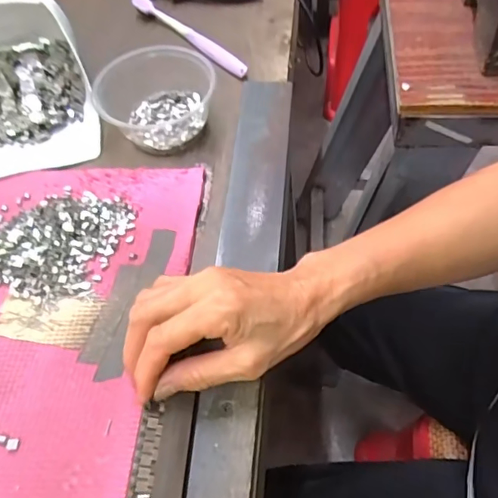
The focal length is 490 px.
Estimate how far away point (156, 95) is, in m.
0.432
